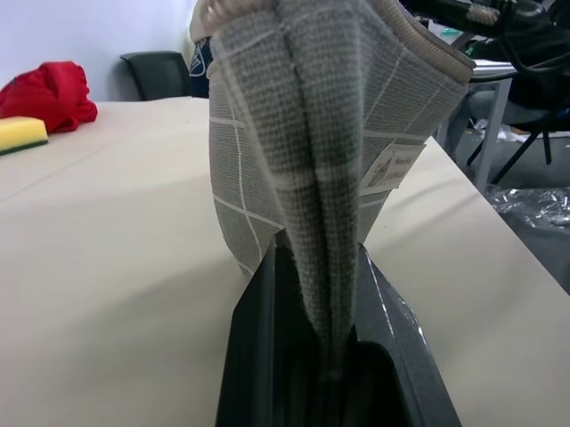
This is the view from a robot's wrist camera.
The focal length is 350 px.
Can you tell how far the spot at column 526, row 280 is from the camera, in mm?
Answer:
194 mm.
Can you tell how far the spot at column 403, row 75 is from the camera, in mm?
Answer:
91 mm.
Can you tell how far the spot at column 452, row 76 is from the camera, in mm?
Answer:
103 mm.
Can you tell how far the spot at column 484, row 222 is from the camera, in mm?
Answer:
251 mm.
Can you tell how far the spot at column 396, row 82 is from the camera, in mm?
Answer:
92 mm.
